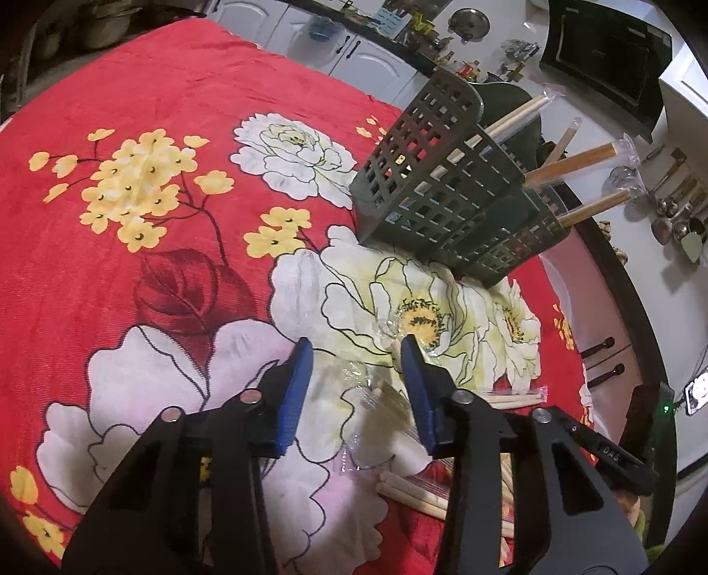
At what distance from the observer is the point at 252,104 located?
19.7 centimetres

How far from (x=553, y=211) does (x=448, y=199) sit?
0.15 meters

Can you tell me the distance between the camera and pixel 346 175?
0.21 m

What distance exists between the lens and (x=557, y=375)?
0.27 meters

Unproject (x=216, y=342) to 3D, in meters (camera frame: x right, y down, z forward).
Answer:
(-0.053, 0.023, 0.093)

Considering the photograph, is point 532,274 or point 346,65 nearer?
point 532,274

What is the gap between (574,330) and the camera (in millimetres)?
416

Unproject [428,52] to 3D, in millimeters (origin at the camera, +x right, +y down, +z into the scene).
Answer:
(527, -1616, 1358)

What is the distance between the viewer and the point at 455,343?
0.571ft

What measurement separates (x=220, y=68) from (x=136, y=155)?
195 millimetres

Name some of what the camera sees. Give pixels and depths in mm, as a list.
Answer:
- dark green slotted plastic basket [442, 186]: 152 mm

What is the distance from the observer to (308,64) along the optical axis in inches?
44.72

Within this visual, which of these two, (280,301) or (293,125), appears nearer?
(280,301)

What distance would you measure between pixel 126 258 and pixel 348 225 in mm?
136

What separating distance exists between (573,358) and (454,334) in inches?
14.42

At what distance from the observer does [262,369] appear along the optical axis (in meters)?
0.10

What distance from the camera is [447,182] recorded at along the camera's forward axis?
0.15 meters

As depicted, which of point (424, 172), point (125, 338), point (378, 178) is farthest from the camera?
point (378, 178)
